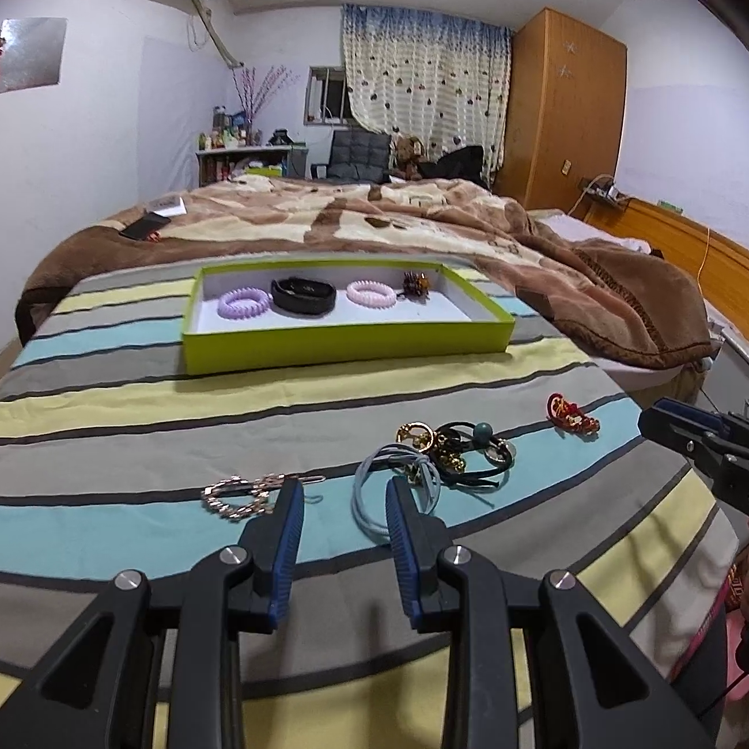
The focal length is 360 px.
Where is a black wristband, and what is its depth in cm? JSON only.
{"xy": [295, 297], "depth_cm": 31.2}
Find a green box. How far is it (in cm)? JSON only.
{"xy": [451, 326], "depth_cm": 27.0}
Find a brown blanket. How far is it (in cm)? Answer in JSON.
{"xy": [628, 305], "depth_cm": 61.5}
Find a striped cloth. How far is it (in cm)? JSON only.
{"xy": [96, 448], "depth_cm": 17.7}
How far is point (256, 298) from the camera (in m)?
0.338
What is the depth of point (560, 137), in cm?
128.6
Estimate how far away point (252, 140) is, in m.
2.173
